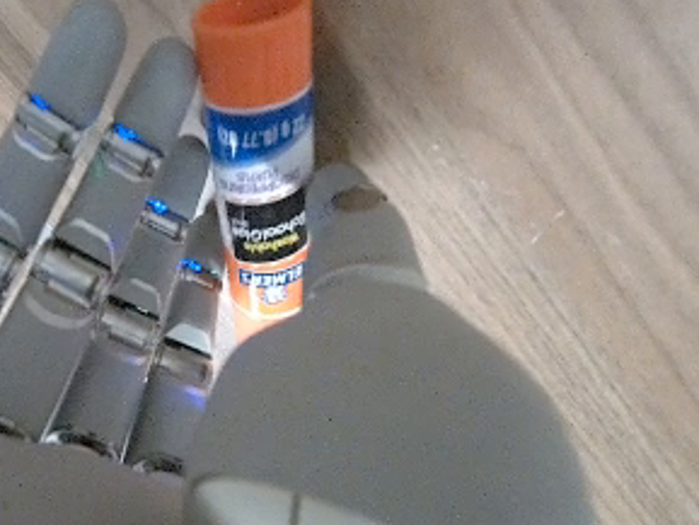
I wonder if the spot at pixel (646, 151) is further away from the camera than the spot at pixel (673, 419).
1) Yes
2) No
2
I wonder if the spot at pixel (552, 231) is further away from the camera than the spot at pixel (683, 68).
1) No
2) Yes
2
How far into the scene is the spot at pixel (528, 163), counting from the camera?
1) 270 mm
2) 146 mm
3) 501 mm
2
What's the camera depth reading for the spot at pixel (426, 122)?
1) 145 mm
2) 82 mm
1
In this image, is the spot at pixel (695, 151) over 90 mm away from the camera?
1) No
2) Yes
2
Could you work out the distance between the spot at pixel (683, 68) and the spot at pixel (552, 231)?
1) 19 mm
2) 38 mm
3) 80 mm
2
